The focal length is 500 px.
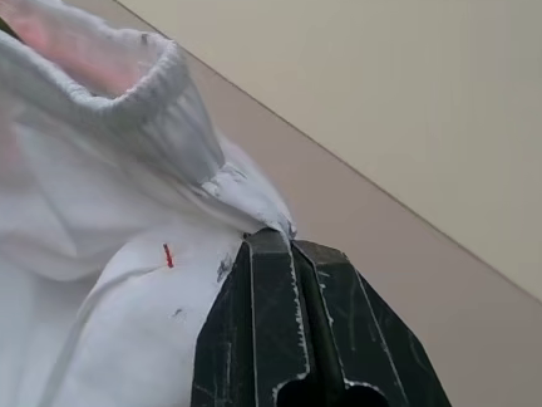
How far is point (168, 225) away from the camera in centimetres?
10.7

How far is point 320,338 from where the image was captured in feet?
0.211

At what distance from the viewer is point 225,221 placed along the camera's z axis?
98 millimetres

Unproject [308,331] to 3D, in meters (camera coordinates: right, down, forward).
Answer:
(0.005, 0.017, 0.065)

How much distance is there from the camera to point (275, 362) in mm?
59

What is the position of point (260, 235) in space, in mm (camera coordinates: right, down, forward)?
(-2, 6, 86)

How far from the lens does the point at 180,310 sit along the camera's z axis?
9.7cm

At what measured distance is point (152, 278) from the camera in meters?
0.099

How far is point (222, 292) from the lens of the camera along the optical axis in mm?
73

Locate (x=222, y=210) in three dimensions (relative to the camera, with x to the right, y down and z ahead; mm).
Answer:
(-9, 1, 95)

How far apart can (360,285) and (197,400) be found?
2.8 centimetres

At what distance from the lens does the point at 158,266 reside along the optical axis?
100mm

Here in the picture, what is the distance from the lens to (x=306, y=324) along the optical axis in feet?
0.218
